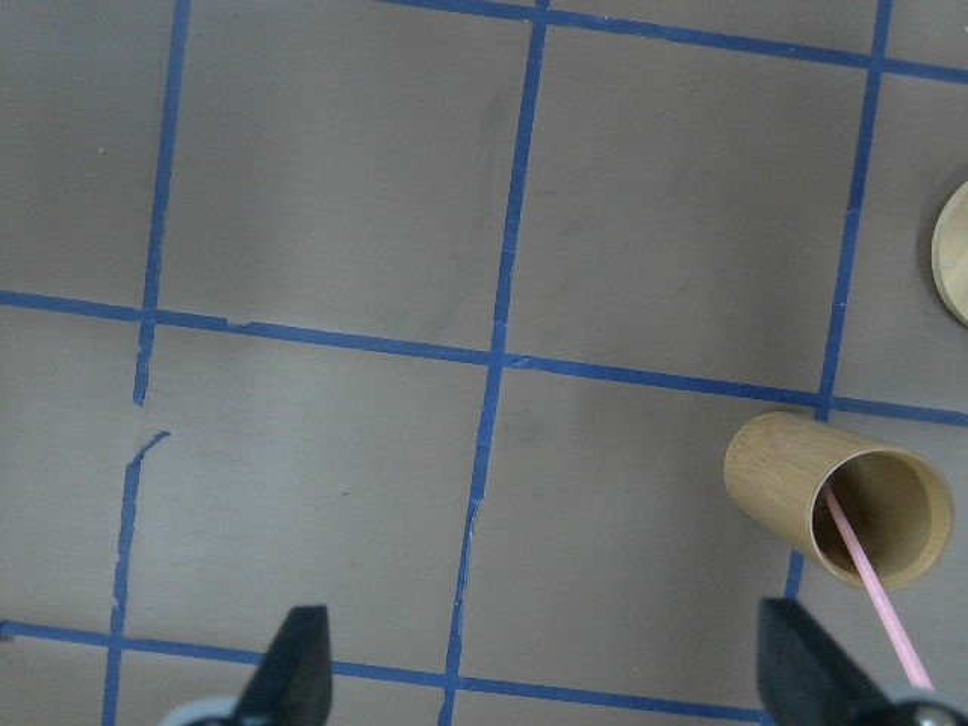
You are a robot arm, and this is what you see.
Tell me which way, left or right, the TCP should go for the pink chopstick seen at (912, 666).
Right for the pink chopstick seen at (912, 666).
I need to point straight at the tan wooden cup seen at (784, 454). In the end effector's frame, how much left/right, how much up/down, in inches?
The in-plane displacement from the gripper axis to the tan wooden cup seen at (784, 454) amounts to 6.6 inches right and 1.1 inches down.
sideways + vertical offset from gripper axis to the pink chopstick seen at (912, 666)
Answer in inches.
The sideways and vertical offset from the gripper's axis to the pink chopstick seen at (912, 666) is 7.6 inches right and 4.3 inches down.
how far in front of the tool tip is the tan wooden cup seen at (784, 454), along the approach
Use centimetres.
26.8 centimetres from the fingertips.
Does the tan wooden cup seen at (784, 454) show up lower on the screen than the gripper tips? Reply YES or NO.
NO.
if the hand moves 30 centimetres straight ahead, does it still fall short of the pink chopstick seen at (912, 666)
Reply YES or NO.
NO
